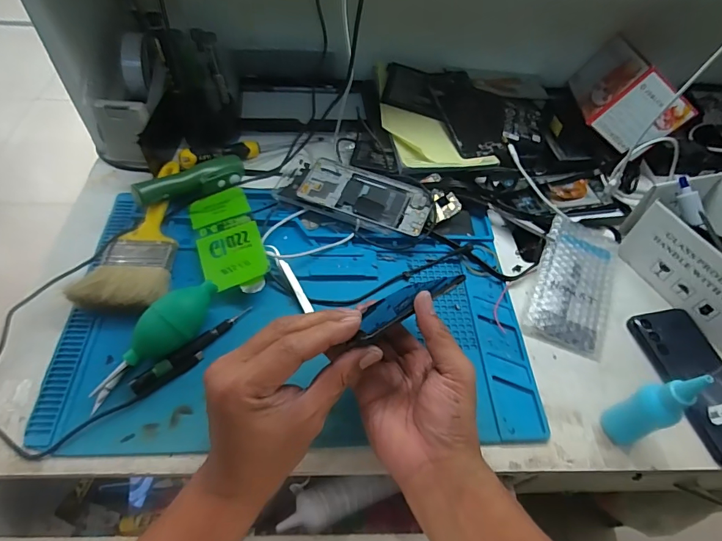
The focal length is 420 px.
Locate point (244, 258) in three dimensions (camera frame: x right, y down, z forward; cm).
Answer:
(-13.2, -1.3, 47.7)

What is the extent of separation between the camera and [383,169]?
562mm

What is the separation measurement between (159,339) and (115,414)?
0.252 ft

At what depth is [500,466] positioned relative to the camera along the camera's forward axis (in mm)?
395

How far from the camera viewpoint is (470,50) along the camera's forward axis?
77.9cm

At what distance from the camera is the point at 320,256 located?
0.503 m

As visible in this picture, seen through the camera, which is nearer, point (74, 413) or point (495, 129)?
point (74, 413)

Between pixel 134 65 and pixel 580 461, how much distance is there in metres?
0.692

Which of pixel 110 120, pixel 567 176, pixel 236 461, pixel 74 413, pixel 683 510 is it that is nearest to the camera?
pixel 236 461

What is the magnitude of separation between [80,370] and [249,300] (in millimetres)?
170

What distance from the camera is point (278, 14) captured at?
60.5 cm

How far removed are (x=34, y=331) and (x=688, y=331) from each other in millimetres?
713

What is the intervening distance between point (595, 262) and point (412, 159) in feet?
0.868

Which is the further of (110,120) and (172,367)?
(110,120)

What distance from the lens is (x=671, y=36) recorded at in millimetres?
612

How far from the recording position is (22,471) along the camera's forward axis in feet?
1.175

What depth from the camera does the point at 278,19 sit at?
0.610 m

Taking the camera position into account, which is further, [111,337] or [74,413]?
[111,337]

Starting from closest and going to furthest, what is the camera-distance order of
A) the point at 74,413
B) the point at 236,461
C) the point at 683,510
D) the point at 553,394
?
the point at 236,461 < the point at 74,413 < the point at 553,394 < the point at 683,510

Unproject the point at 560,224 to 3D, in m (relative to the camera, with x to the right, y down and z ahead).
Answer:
(0.256, -0.059, 0.545)

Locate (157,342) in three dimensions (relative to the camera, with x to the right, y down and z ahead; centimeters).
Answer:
(-19.4, 6.9, 40.4)

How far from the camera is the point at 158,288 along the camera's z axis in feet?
1.452

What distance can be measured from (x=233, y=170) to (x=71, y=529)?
0.430 m
